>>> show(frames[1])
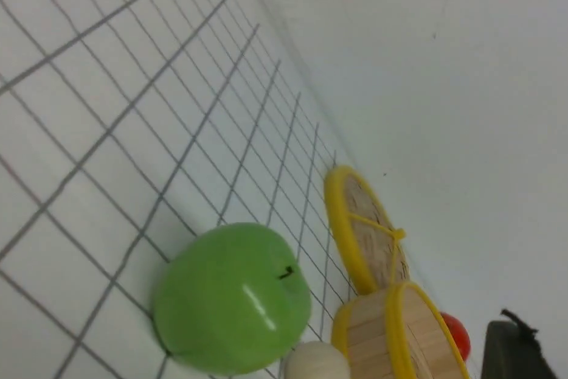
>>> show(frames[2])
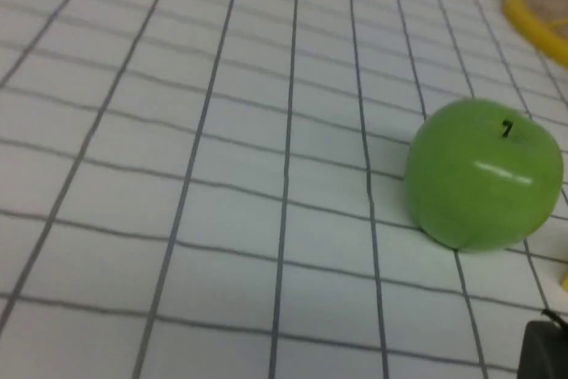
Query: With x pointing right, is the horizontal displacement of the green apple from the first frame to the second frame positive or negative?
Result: Positive.
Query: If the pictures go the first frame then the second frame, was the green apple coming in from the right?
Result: No.
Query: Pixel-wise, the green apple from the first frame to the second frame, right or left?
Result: Right.
